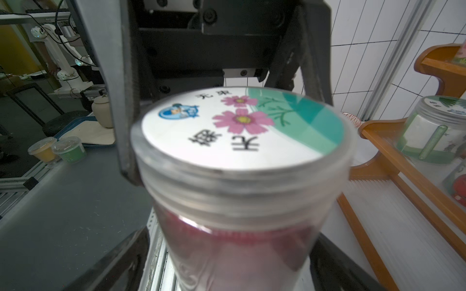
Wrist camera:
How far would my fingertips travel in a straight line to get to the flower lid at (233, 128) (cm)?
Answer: Roughly 7.0 centimeters.
